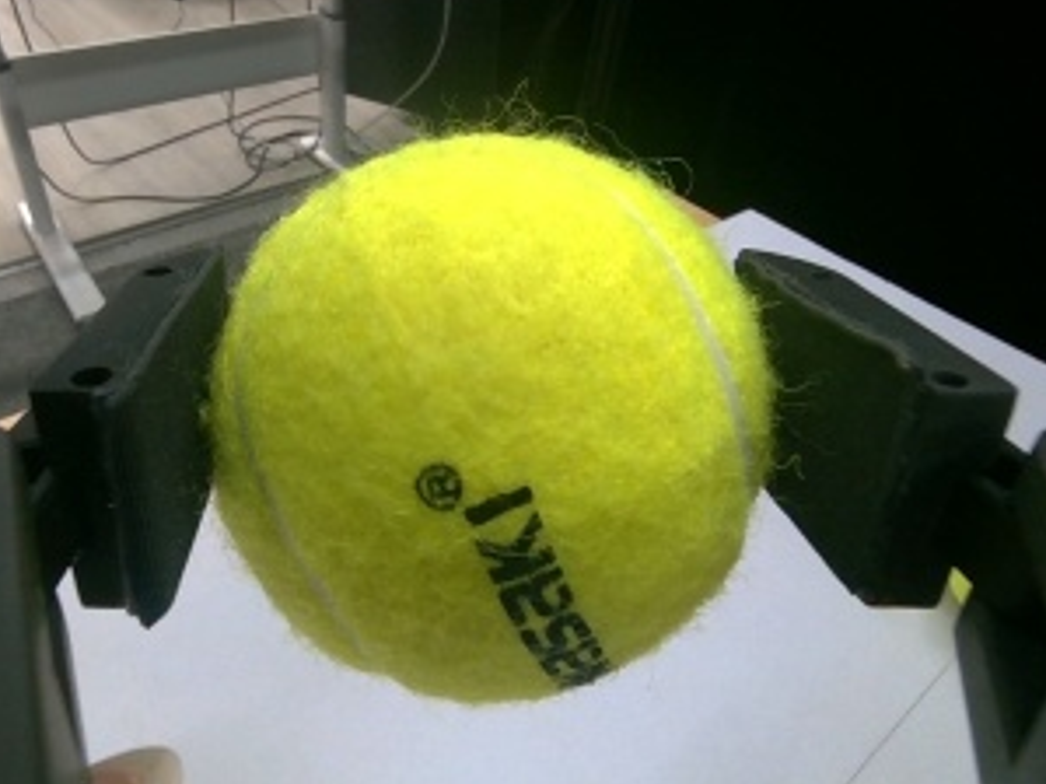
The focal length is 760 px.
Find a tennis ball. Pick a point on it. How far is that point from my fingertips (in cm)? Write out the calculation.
Where the fingertips would meet: at (462, 334), depth ≈ 10.8 cm
Tennis ball: at (488, 393), depth ≈ 7.7 cm
Ahead = object depth − fingertip depth = 7.7 − 10.8 = -3.1 cm
Right of the fingertips ≈ 0.1 cm
Down from the fingertips ≈ 0.7 cm
Straight-line distance = √(ahead² + right² + down²) = √((-3.1)² + 0.1² + 0.7²) = 3.2 cm
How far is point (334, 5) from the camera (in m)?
1.807
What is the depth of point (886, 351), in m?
0.081
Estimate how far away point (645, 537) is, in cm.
8.0
